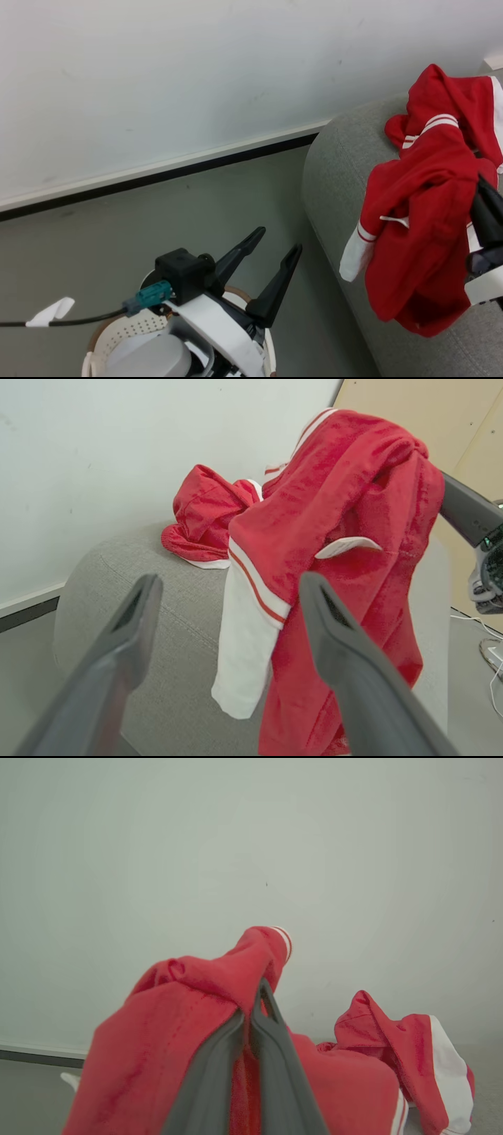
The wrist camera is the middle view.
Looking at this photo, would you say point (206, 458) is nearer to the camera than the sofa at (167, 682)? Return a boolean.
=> False
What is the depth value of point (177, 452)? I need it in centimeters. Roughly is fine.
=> 89 centimeters.
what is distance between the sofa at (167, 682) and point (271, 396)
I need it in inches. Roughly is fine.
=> 41 inches.
